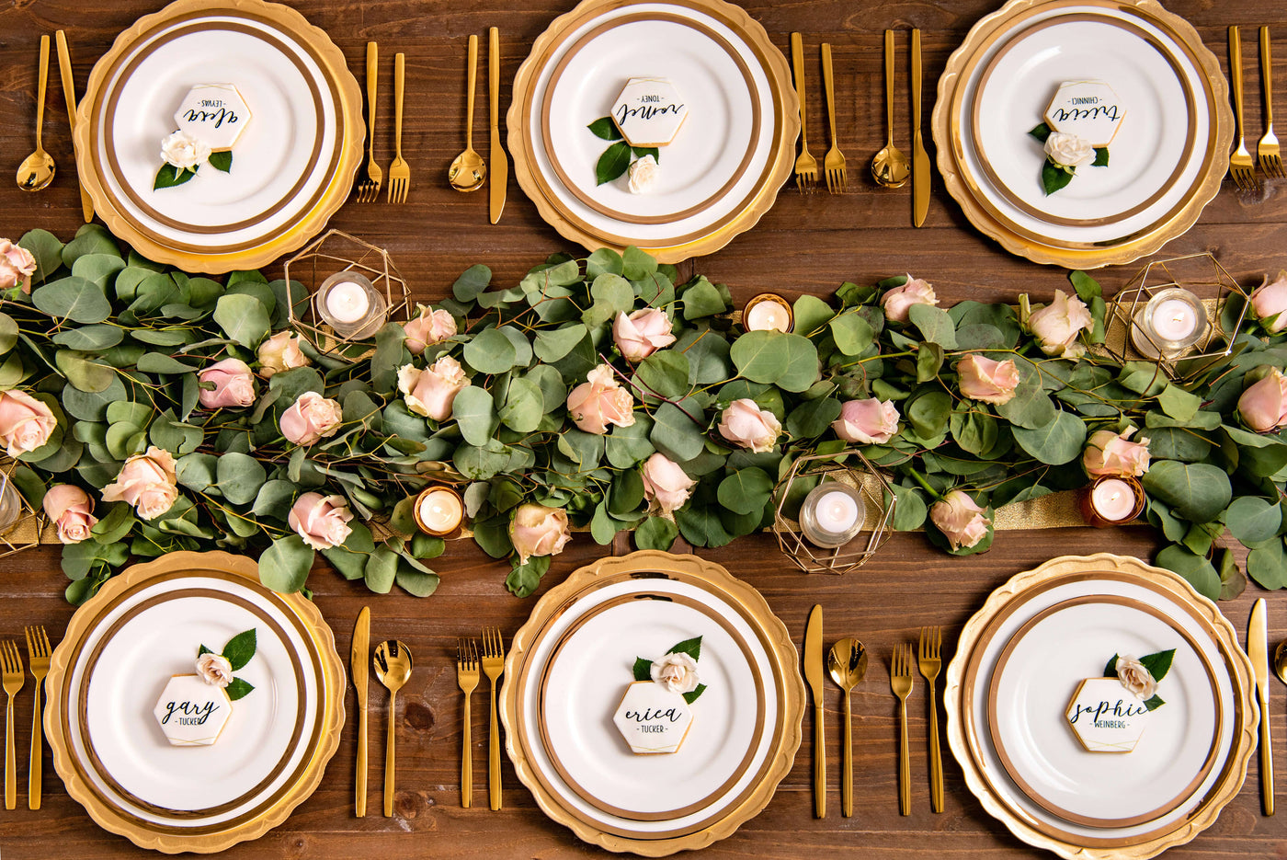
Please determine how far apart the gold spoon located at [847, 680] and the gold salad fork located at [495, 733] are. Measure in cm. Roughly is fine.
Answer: 39 cm
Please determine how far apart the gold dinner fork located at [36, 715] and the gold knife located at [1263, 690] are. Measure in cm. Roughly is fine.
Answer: 137 cm
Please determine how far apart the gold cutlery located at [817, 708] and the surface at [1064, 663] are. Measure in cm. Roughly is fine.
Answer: 27 cm
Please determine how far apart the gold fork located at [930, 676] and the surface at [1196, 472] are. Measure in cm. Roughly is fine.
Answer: 35 cm
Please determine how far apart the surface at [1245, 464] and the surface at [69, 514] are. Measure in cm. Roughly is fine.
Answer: 125 cm
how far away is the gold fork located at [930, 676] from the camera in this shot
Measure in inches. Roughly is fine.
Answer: 42 in
